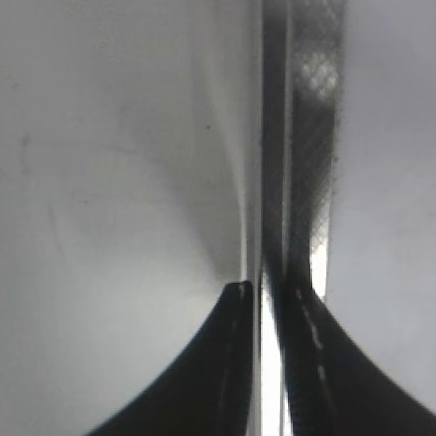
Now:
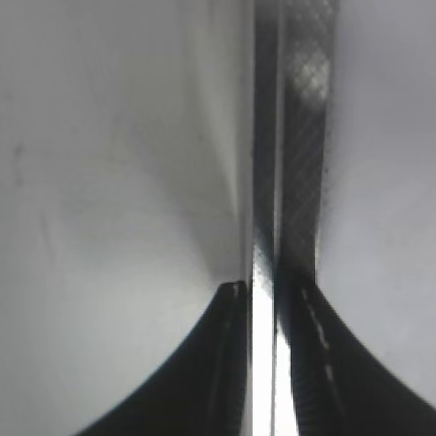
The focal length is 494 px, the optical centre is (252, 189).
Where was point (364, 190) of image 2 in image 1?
[370, 181]
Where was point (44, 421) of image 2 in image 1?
[52, 411]
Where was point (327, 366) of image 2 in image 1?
on the gripper
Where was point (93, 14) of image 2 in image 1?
[98, 4]
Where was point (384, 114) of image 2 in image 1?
[390, 104]
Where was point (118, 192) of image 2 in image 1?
[124, 183]
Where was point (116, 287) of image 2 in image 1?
[122, 278]
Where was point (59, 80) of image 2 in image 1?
[65, 70]
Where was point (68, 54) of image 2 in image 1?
[74, 45]
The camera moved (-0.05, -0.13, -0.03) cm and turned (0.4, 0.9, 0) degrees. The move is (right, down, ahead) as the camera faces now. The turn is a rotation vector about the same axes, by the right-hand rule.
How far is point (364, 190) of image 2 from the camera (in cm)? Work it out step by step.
In image 1: (370, 181)
Lens distortion: small
With the camera's turn undone = (370, 181) rotated by (-0.4, -0.9, 0) degrees = (362, 184)
Disparity in y = 184 - 190 = -6 px, too small to triangulate
Estimated depth ≈ 11.4 cm
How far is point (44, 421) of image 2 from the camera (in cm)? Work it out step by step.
In image 1: (52, 411)
Lens distortion: small
With the camera's turn undone = (52, 411) rotated by (-0.4, -0.9, 0) degrees = (42, 417)
Disparity in y = 417 - 421 = -4 px, too small to triangulate
Estimated depth ≈ 14.4 cm
